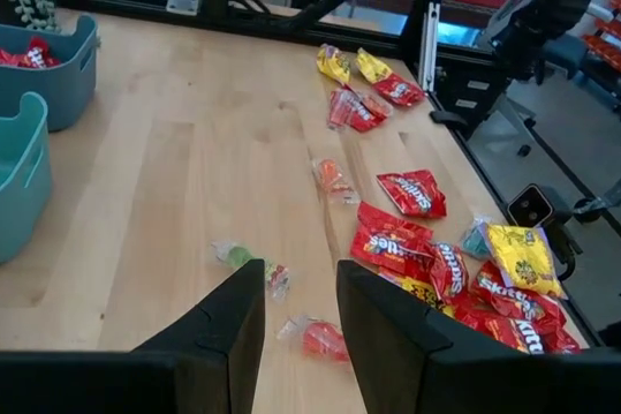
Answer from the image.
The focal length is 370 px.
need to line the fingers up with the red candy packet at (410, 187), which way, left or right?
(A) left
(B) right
B
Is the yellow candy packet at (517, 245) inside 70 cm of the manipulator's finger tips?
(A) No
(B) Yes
B
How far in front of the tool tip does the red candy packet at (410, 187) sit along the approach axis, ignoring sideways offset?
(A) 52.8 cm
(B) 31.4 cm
B
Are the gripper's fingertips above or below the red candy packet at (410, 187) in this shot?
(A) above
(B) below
B
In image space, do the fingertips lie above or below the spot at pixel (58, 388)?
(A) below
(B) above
B
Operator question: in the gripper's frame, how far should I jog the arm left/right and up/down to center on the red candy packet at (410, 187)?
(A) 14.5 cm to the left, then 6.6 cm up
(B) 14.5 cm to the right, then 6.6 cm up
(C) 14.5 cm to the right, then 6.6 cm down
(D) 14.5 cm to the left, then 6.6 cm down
C
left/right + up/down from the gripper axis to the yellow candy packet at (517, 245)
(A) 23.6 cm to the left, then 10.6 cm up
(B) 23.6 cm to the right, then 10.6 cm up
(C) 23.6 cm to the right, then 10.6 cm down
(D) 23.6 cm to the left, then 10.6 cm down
C
